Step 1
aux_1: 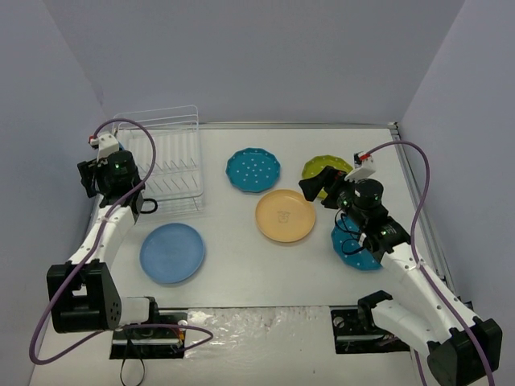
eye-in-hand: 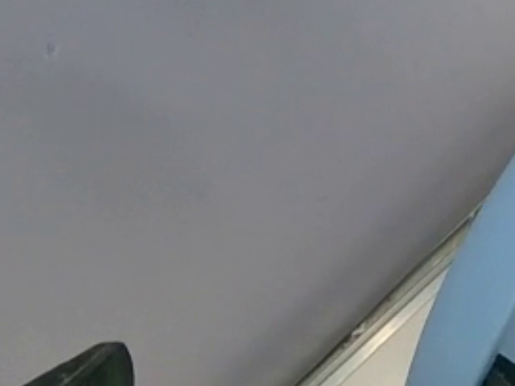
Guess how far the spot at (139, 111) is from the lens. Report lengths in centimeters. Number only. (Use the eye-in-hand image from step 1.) 26.0
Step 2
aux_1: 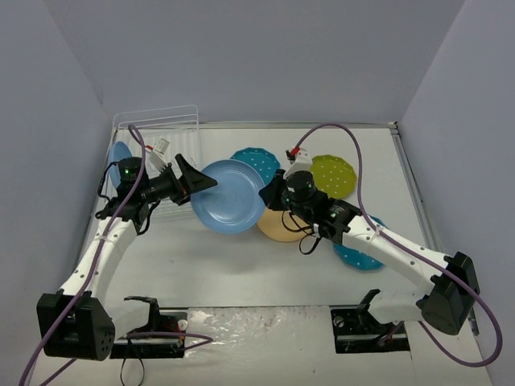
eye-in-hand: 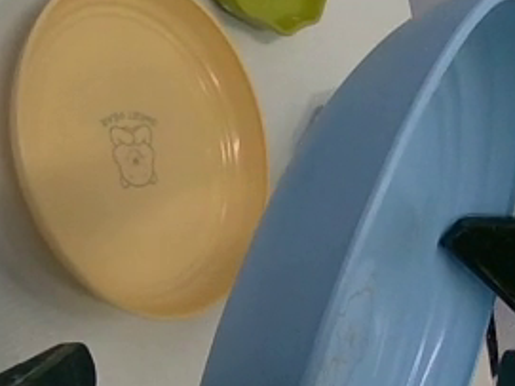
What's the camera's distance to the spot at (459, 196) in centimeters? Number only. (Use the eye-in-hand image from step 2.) 24.9
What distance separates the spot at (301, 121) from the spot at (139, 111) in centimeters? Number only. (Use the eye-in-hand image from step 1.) 7.6
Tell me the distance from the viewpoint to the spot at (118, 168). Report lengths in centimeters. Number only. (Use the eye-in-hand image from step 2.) 43.2
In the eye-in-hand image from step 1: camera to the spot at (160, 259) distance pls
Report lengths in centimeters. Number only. 30.5
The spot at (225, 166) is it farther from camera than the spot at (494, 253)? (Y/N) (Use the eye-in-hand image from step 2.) Y.
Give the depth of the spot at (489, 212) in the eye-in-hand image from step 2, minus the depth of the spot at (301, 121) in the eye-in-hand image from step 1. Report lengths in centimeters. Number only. -5.1
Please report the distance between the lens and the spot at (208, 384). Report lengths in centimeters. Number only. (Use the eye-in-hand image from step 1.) 37.0
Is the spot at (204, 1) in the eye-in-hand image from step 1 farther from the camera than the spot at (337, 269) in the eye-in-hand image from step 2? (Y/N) Y.
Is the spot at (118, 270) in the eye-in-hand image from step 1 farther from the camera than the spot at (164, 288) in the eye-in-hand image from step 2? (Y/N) N.
